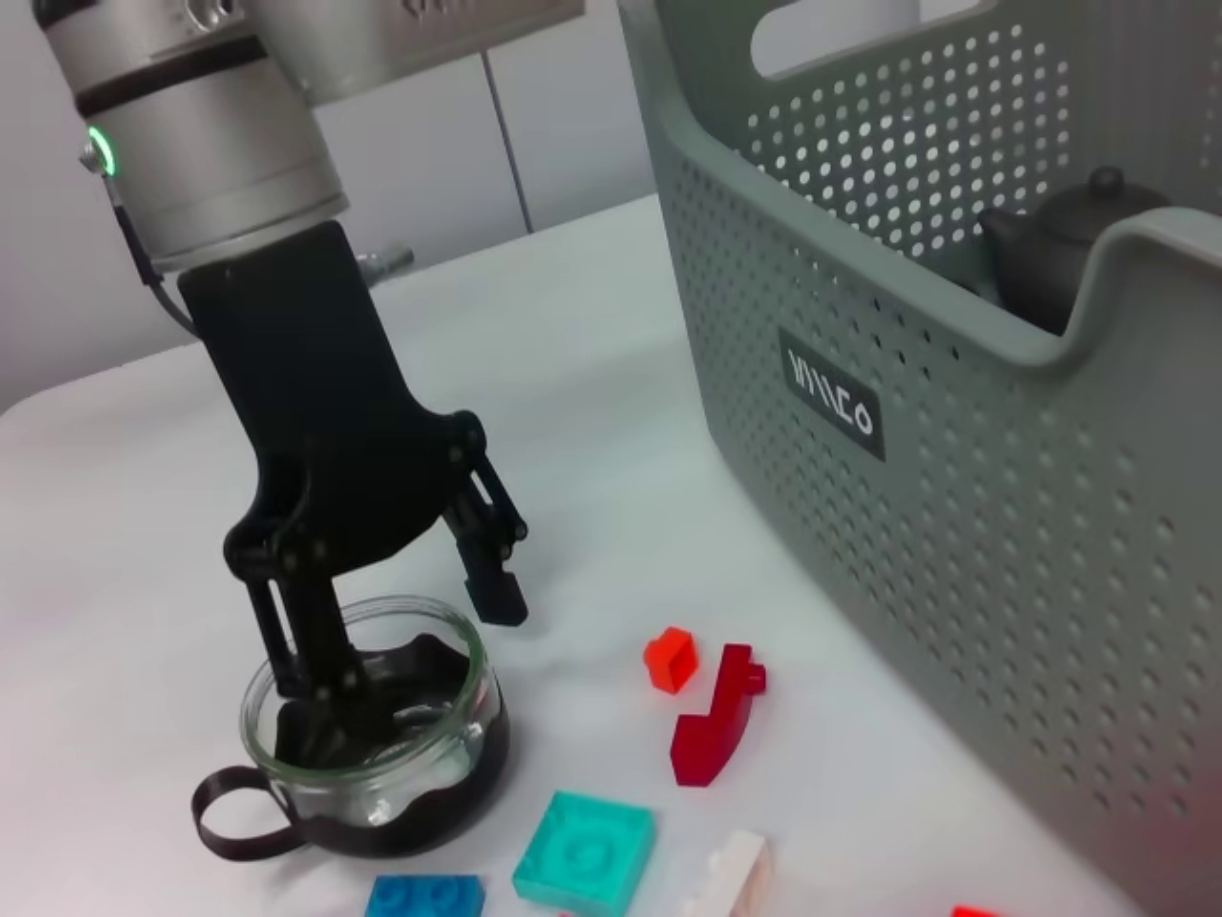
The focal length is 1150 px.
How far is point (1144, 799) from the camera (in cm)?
26.1
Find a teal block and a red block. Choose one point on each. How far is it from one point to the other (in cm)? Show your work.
Teal block: at (592, 845), depth ≈ 33.5 cm
Red block: at (701, 749), depth ≈ 34.9 cm
Gap across the image ≈ 4.0 cm
Depth gap = 34.9 - 33.5 = 1.4 cm
Straight-line distance = sqrt(gap across the image^2 + depth gap^2) = sqrt(4.0^2 + 1.4^2) = 4.2 cm
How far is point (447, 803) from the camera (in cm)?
34.5
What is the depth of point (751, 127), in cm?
46.2
